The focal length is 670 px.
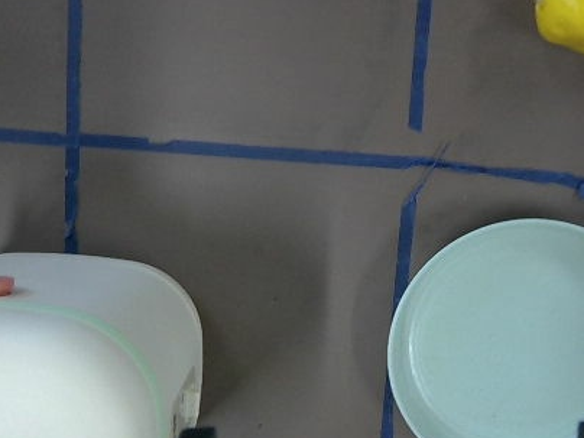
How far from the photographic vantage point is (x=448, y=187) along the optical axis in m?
0.475

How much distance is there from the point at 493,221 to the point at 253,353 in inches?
7.96

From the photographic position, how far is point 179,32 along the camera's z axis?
474 mm

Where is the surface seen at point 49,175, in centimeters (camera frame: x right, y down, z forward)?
(-17.4, -3.2, 50.1)

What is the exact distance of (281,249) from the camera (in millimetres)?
493

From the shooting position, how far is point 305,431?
1.691 ft

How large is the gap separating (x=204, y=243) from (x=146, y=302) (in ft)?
0.311

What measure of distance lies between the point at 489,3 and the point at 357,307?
0.770 ft

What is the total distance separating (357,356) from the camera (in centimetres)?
50.2

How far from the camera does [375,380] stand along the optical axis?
504 millimetres

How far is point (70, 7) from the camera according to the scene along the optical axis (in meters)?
0.480

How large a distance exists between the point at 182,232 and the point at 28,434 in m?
0.197

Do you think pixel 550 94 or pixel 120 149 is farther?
pixel 120 149

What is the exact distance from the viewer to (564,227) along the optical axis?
451mm

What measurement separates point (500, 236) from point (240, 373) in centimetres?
21.7

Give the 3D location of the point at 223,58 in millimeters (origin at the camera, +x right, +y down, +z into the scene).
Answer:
(-48, -113, 474)

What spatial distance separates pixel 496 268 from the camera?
468 mm

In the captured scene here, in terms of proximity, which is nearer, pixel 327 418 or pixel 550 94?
pixel 550 94

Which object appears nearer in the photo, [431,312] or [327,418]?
[431,312]

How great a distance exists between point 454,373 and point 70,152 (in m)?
0.321

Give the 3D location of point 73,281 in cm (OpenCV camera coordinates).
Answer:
(-13.0, 3.7, 41.3)
